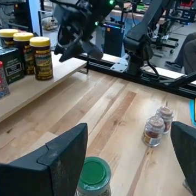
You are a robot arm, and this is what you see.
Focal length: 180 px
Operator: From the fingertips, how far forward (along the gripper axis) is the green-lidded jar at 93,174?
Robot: Around 6.6 centimeters.
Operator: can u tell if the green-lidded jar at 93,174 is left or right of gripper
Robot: Left.
